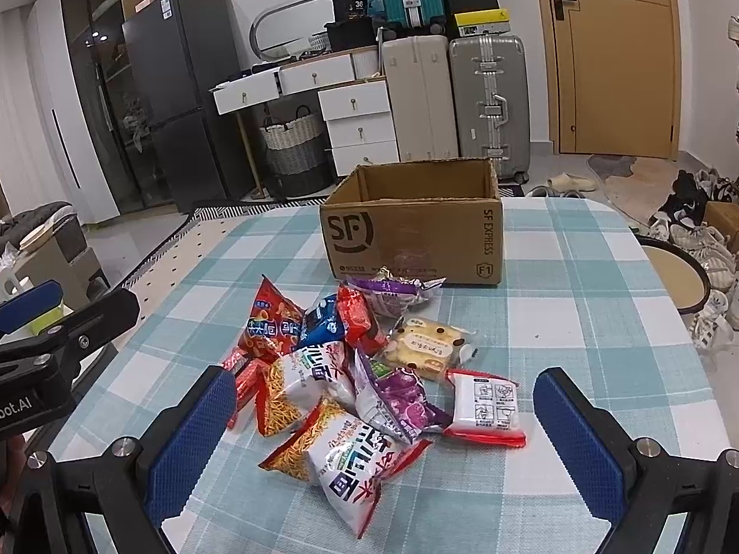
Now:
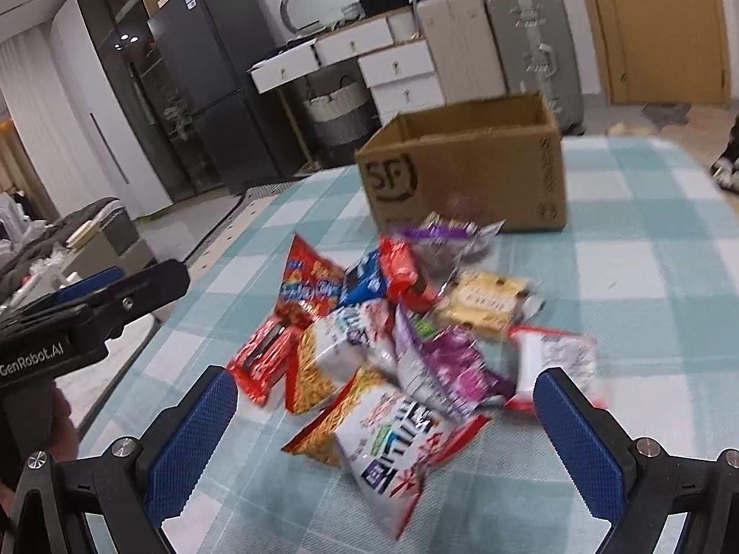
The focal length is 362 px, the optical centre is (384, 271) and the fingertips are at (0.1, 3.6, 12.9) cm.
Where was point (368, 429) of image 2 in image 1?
[335, 449]
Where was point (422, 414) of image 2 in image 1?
[378, 437]
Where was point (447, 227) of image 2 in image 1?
[397, 282]
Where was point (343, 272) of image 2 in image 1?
[303, 312]
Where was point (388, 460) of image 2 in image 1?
[351, 473]
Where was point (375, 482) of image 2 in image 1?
[341, 491]
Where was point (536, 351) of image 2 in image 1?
[470, 389]
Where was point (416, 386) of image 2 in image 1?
[372, 416]
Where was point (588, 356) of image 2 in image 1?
[511, 395]
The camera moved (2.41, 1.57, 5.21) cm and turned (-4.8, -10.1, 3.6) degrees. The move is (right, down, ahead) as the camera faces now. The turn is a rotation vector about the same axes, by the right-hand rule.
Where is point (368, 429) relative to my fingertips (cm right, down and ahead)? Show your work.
Match in image 1: (335, 449)
Lens distortion: too large to triangulate
Depth ≈ 19.6 cm
Right of the camera ≈ -0.9 cm
Down from the camera ≈ 9.2 cm
Offset = (right, down, depth) - fingertips = (-0.9, 9.2, 19.6) - (0.1, 3.6, 12.9) = (-1.0, 5.6, 6.7) cm
Between the fingers? no
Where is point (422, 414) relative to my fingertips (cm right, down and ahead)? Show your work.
Match in image 1: (378, 437)
Lens distortion: too large to triangulate
Depth ≈ 19.9 cm
Right of the camera ≈ 2.2 cm
Down from the camera ≈ 8.3 cm
Offset = (right, down, depth) - fingertips = (2.2, 8.3, 19.9) - (0.1, 3.6, 12.9) = (2.1, 4.7, 7.0) cm
Between the fingers? no
